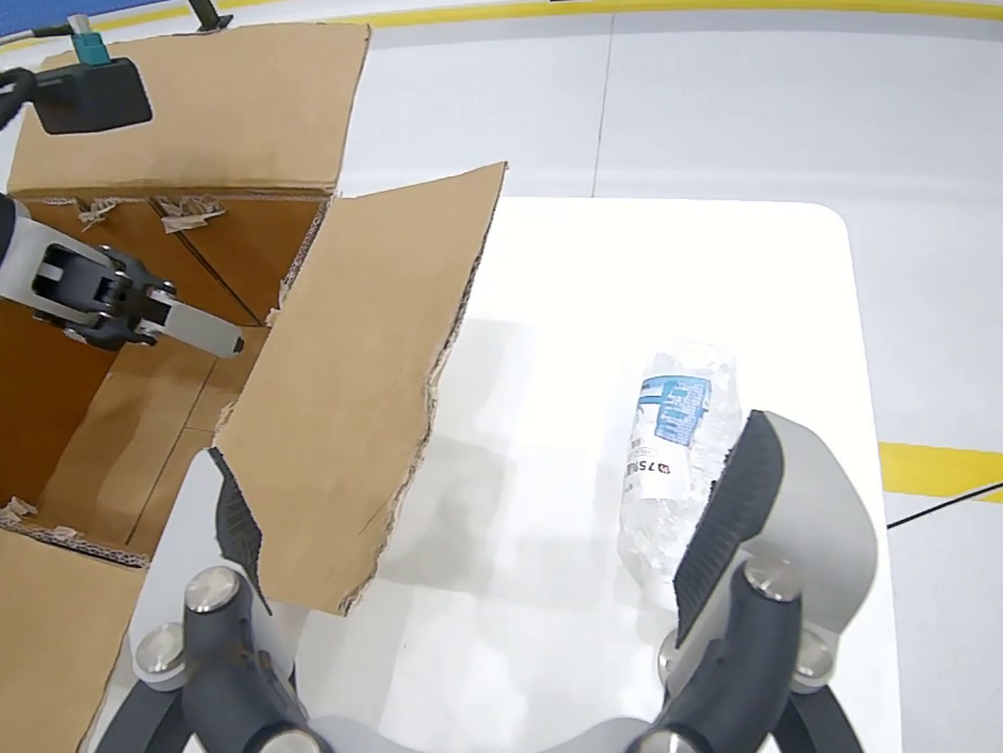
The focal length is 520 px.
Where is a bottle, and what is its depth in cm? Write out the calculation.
Position in the image: (685, 425)
Edges: (648, 600), (705, 343)
Size in pixels = sqrt((705 - 648)**2 + (600 - 343)**2) = 263 px
Physical size ~ 17.8 cm
Depth = focal length * physical size / size in pixels = 520 * 17.8 / 263 = 35.2 cm
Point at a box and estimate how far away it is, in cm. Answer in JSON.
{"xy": [11, 464], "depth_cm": 41.6}
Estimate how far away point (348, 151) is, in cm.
157.6
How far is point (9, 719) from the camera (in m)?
0.202
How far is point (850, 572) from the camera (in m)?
0.080
